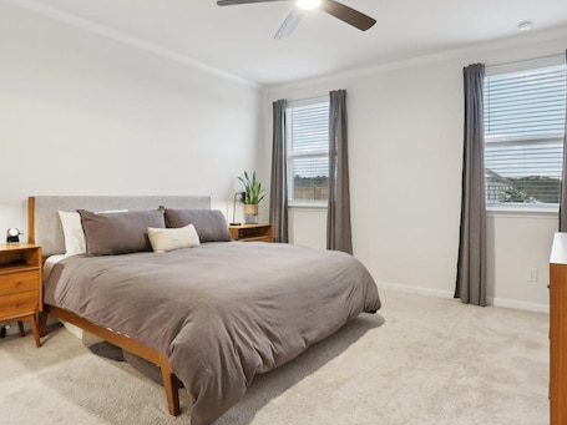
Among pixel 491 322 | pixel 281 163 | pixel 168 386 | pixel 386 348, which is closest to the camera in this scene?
pixel 168 386

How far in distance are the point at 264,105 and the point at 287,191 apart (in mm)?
1273

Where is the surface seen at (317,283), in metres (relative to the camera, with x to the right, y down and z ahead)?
(0.22, 0.48, 2.64)

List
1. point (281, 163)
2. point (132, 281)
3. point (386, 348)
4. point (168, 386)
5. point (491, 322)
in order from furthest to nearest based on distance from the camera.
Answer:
point (281, 163) > point (491, 322) > point (386, 348) > point (132, 281) > point (168, 386)

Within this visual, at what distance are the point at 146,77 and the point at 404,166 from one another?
2.91 m

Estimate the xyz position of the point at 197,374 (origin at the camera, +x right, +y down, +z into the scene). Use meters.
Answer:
(-0.38, 0.72, 1.74)

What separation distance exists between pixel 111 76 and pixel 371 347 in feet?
10.8

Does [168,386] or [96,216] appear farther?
[96,216]

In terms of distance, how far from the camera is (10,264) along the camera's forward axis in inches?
115

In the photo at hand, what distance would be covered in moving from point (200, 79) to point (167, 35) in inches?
32.6

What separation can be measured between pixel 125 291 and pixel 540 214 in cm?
363

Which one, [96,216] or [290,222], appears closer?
[96,216]

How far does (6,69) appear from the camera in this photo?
3.01m

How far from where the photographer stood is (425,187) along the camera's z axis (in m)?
4.31

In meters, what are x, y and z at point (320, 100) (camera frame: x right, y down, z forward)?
(0.48, -1.44, 5.12)

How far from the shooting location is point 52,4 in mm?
3158

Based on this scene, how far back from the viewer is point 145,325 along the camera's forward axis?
80.1 inches

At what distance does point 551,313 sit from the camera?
116 cm

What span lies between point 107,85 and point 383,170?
9.92ft

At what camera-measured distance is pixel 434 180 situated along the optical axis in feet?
14.0

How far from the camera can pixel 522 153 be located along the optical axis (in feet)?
12.6

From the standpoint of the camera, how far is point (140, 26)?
358cm
